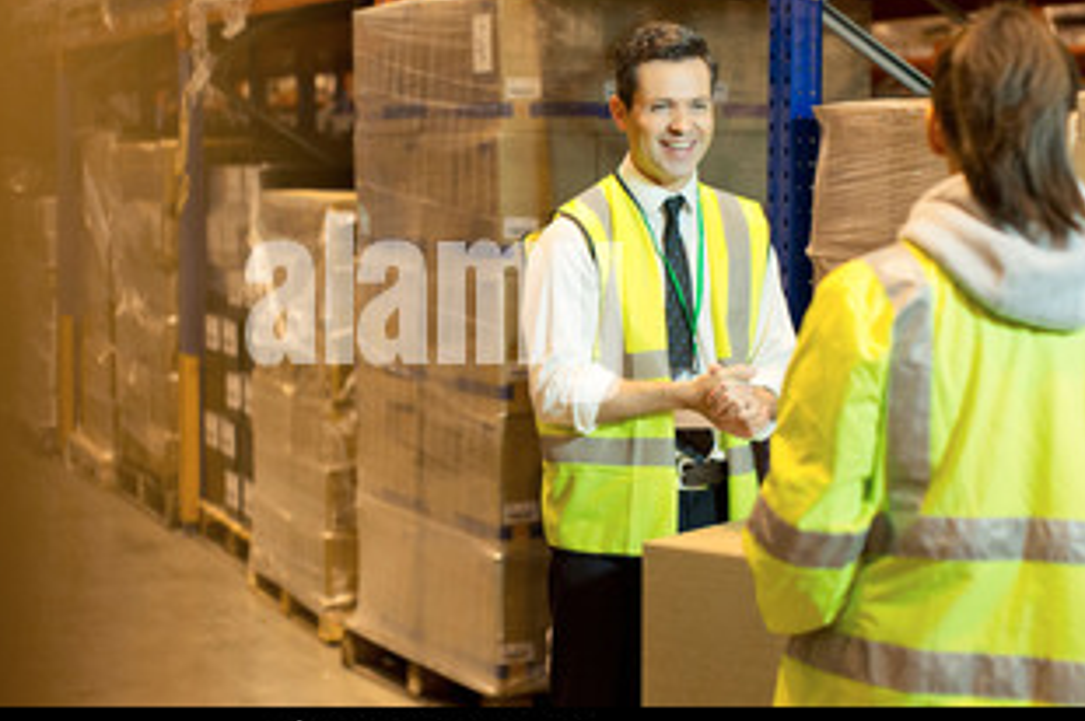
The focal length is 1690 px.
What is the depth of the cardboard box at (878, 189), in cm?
337.3
